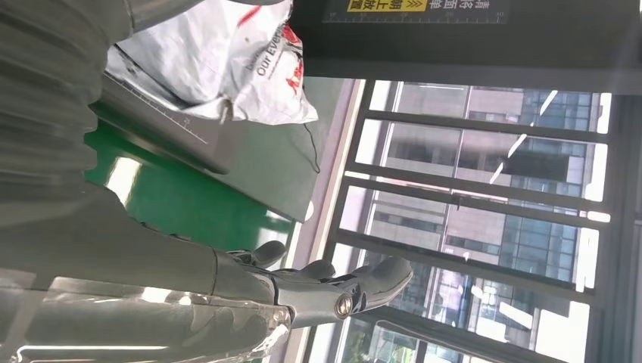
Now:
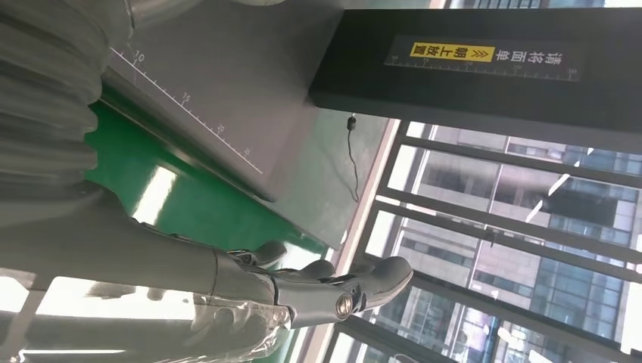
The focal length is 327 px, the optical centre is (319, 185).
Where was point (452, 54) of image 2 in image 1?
[388, 7]
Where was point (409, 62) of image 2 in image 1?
[346, 18]
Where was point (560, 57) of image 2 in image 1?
[488, 2]
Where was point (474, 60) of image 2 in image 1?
[409, 11]
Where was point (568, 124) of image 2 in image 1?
[498, 65]
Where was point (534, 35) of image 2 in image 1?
out of view
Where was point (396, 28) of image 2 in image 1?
out of view
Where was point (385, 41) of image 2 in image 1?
out of view
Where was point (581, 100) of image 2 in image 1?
[509, 41]
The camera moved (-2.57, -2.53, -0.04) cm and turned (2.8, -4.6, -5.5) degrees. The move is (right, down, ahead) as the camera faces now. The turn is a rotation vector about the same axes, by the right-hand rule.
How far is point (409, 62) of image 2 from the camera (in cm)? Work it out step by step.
Match in image 1: (346, 18)
Lens distortion: small
With the camera's turn undone = (346, 18) rotated by (-2.8, 4.6, 5.5) degrees = (387, 40)
Shift in x = 387 − 409 = -22 px
Pixels from centre = 387 − 319 = 68 px
Depth = (focal length × move right − pixels from centre × move ahead) ÷ shift = (327 × (-2.57) − 68 × (-0.04)) ÷ (-22) = (-840.39 − (-2.72)) ÷ (-22) = -837.67 ÷ (-22) = 38.1 cm
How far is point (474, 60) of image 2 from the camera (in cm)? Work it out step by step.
Match in image 1: (409, 11)
Lens distortion: small
With the camera's turn undone = (409, 11) rotated by (-2.8, 4.6, 5.5) degrees = (451, 37)
Shift in x = 451 − 474 = -23 px
Pixels from centre = 451 − 319 = 132 px
Depth = (focal length × move right − pixels from centre × move ahead) ÷ shift = (327 × (-2.57) − 132 × (-0.04)) ÷ (-23) = (-840.39 − (-5.28)) ÷ (-23) = -835.11 ÷ (-23) = 36.3 cm
